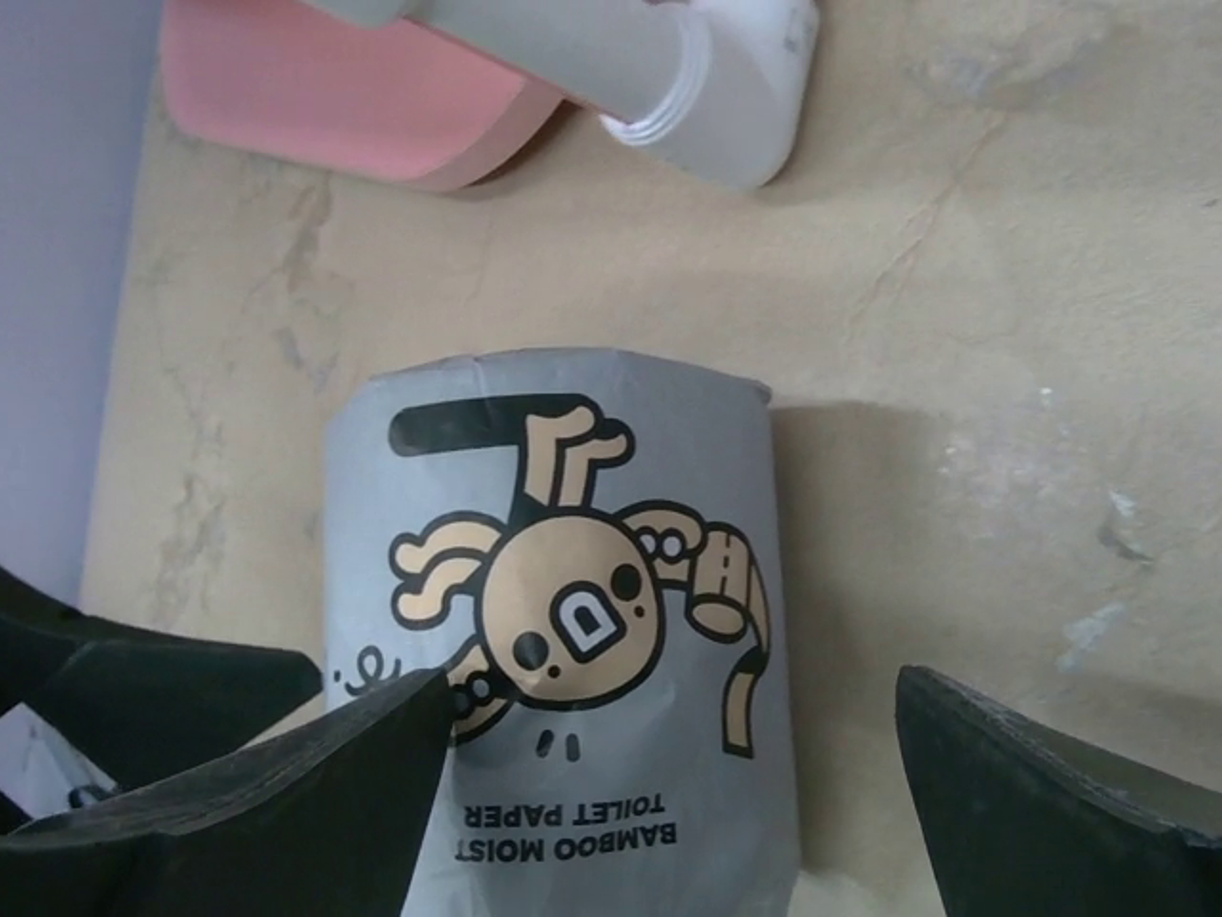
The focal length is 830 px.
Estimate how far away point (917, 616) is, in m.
0.193
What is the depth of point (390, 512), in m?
0.158
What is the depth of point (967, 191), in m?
0.192
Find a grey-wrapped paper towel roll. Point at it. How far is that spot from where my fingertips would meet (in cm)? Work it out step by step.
Where the fingertips would meet: at (666, 674), depth ≈ 14.6 cm
Grey-wrapped paper towel roll: at (548, 520), depth ≈ 15.3 cm
Ahead = object depth − fingertip depth = 15.3 − 14.6 = 0.7 cm
Right of the fingertips ≈ -2.2 cm
Down from the fingertips ≈ -2.7 cm
Total distance = √(ahead² + right² + down²) = √(0.7² + (-2.2)² + (-2.7)²) = 3.6 cm
